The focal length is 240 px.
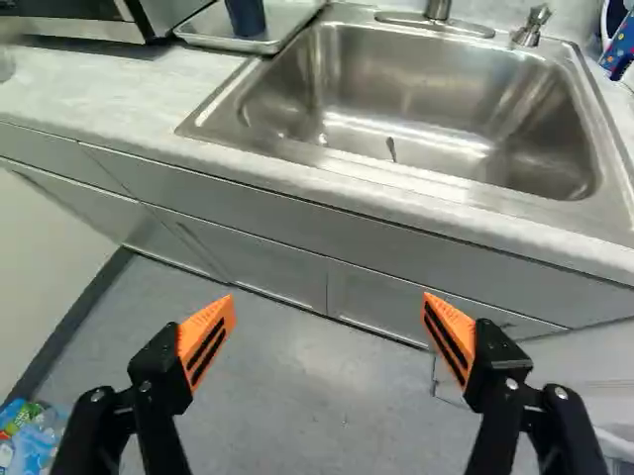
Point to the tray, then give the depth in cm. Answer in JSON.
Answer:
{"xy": [205, 35], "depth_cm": 45.0}

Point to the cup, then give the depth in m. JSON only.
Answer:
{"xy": [245, 19], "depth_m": 0.454}

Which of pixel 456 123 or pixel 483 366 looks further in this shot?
pixel 456 123

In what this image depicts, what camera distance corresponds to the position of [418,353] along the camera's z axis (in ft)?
3.136

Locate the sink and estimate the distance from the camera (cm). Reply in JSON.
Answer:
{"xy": [426, 110], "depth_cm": 59.5}

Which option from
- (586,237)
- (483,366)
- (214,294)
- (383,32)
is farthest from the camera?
(214,294)

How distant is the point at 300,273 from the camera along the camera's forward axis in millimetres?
633

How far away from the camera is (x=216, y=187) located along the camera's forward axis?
37.0cm

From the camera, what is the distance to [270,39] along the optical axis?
1.516 feet

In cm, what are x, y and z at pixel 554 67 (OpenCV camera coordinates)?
(44.3, -34.6, 44.0)

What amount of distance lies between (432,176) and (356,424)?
91.3cm

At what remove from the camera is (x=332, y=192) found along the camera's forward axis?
29.2cm

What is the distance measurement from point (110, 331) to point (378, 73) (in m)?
1.354

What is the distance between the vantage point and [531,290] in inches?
13.48

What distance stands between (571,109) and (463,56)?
234mm

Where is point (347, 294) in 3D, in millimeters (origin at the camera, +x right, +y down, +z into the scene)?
(60, 137, 666)

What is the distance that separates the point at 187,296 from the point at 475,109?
48.22 inches

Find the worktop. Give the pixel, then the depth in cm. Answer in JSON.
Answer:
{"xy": [110, 94], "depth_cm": 39.5}

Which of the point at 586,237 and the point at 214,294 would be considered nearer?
the point at 586,237

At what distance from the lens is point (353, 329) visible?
39.30 inches

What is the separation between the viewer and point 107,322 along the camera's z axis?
996 millimetres
